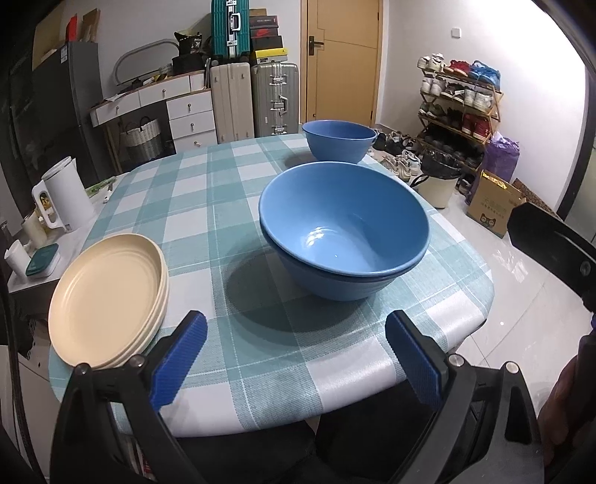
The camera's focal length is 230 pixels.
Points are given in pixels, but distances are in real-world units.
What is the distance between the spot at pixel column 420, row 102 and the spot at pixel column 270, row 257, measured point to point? 234.0 centimeters
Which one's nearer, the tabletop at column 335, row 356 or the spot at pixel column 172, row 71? The tabletop at column 335, row 356
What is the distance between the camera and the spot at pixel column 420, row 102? 166.1 centimeters
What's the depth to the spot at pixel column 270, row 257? 29.5 centimeters
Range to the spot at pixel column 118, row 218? 37.1 centimeters
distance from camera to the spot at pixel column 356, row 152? 43.3 centimeters
